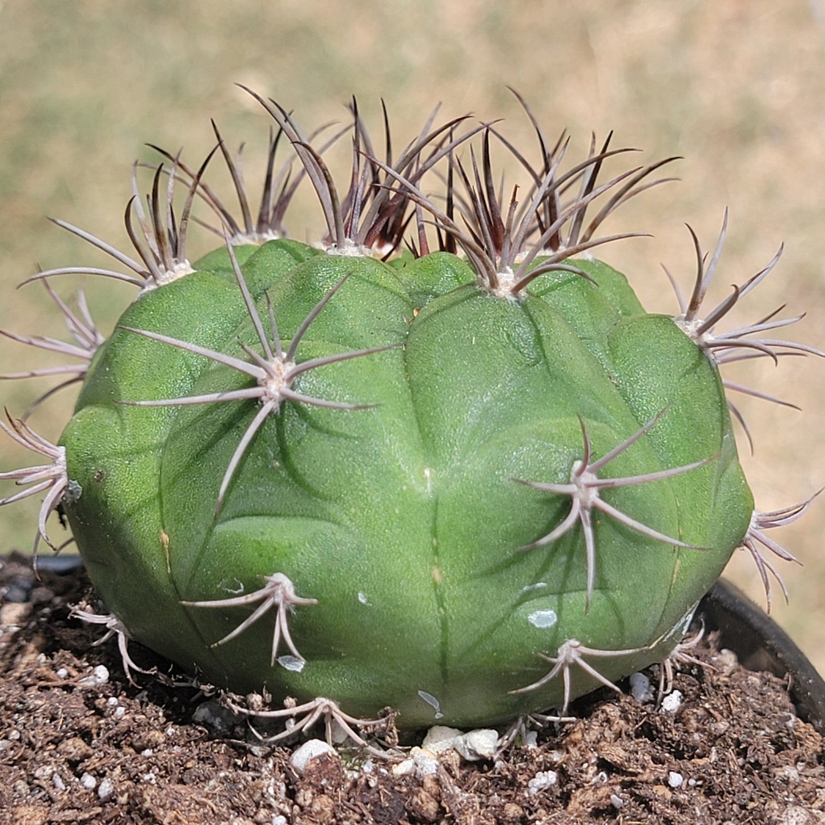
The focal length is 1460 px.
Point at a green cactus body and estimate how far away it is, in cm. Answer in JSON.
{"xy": [403, 483], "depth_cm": 14.1}
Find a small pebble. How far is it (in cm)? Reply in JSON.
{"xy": [461, 741], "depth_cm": 15.8}
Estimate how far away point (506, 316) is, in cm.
14.7
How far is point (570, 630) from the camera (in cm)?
14.5
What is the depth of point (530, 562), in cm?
14.3
